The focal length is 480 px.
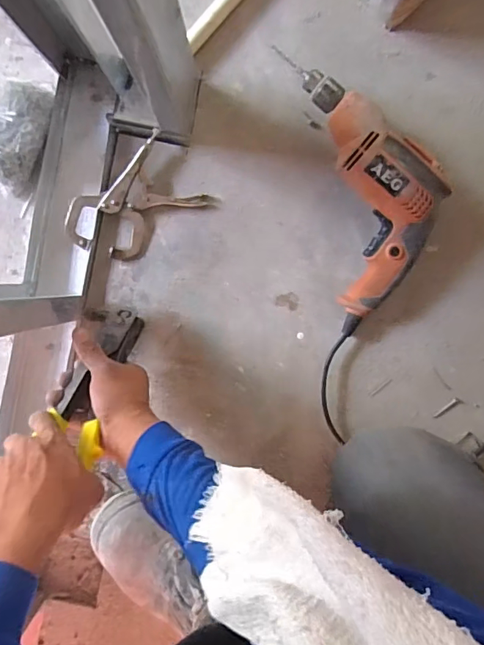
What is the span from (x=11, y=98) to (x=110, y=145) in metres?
0.115

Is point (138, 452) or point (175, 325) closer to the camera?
point (138, 452)

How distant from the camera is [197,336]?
23.88 inches

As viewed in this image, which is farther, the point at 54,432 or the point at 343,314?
the point at 343,314

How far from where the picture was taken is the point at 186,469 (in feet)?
1.378

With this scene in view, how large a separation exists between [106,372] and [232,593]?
255mm

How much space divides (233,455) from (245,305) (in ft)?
0.622

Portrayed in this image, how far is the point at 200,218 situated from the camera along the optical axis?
1.945 ft

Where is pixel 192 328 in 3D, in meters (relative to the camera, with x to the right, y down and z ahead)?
(-0.062, 0.007, 0.605)

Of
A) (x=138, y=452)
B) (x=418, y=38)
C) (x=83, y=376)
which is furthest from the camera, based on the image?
(x=418, y=38)

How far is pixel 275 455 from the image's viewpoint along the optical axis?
0.600 metres

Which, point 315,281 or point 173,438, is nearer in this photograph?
point 173,438

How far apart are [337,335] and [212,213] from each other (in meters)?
0.219

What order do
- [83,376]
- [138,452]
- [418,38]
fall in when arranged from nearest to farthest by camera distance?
[138,452] < [83,376] < [418,38]

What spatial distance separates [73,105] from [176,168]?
15.5cm

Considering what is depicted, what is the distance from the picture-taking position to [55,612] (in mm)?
628

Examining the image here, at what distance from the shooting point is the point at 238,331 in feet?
1.985

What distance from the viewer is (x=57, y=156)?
0.604 m

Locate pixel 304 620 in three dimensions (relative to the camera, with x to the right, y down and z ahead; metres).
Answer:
(0.034, 0.162, 0.260)

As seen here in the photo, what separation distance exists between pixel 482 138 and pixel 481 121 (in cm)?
2.2

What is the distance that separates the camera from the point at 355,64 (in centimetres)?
58.8

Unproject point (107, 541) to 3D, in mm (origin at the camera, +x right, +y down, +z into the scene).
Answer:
(-157, 256, 558)

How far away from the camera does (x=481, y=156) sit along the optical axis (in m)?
0.578
